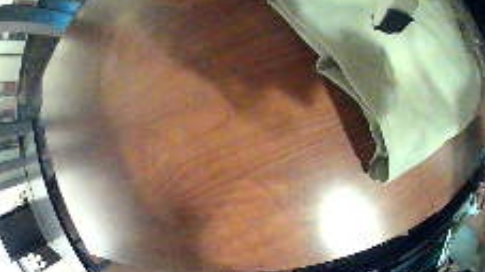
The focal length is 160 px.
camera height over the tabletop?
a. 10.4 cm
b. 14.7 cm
b.

